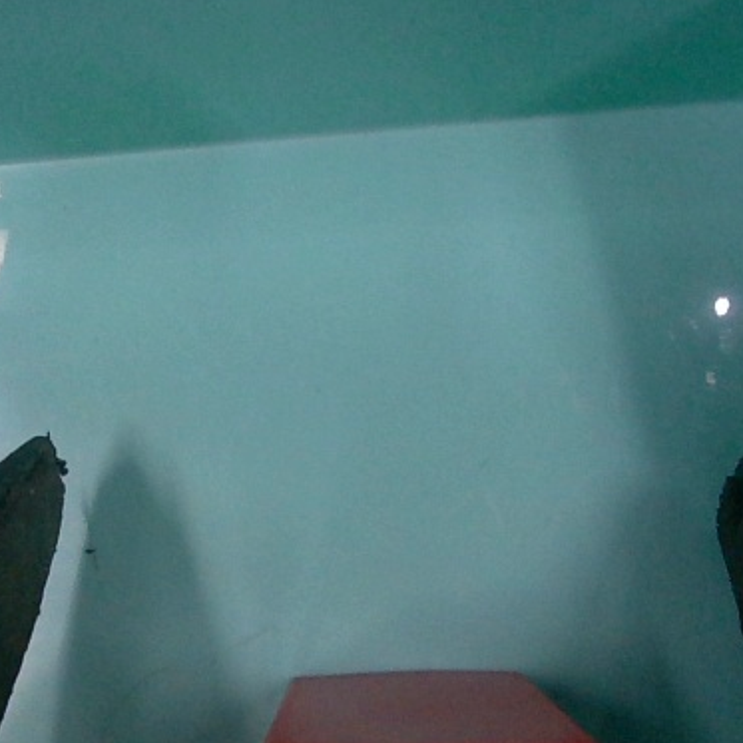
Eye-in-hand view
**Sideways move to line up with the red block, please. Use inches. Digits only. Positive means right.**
0.6

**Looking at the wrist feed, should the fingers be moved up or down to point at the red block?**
down

